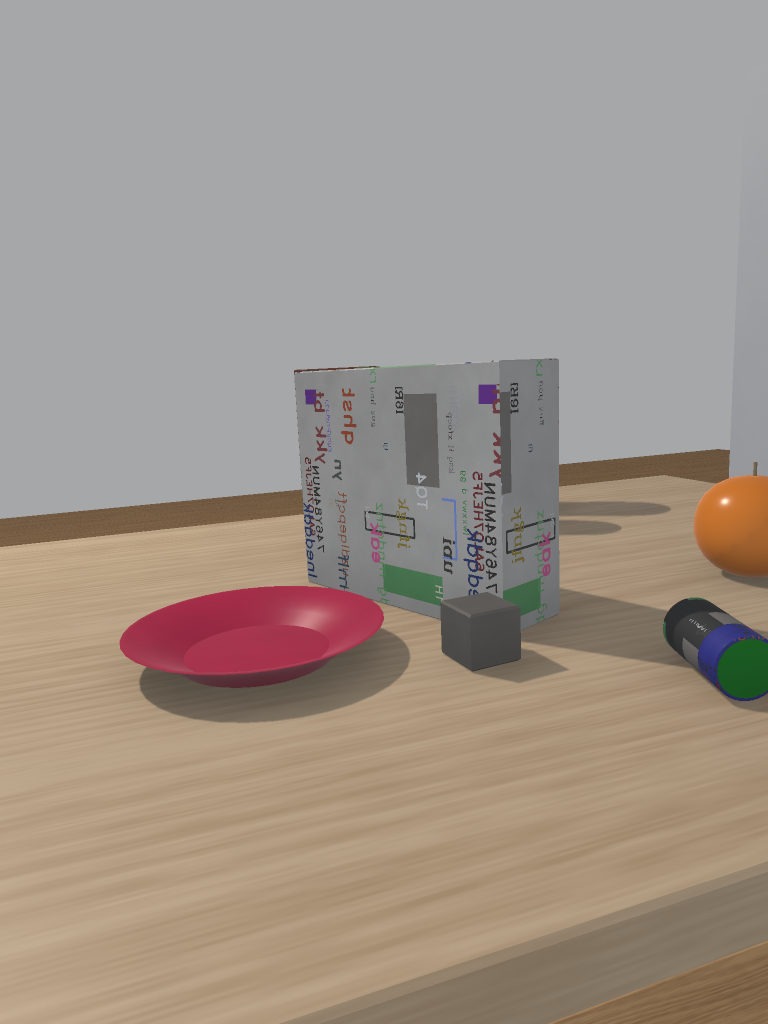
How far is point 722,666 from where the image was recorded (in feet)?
1.134

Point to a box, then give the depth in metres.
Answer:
(433,482), 0.468 metres

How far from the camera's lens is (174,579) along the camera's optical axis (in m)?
0.616

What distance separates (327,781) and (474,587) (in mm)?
189

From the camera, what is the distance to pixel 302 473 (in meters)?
0.572

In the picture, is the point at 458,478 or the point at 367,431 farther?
the point at 367,431

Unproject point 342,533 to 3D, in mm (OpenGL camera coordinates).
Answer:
(-31, -16, -547)

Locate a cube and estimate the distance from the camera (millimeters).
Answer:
[480, 630], 396 millimeters

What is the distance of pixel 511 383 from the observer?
1.393ft

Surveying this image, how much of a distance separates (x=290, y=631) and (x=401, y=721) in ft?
0.454

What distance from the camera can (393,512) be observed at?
501mm

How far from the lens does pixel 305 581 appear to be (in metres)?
0.592

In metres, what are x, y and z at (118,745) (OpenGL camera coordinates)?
(-0.122, -0.107, -0.336)

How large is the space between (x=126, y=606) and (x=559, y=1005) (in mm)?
419

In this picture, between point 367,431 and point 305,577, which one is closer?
point 367,431

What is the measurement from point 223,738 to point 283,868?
0.332 feet

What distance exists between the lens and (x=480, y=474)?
43.9cm

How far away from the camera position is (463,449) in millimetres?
445
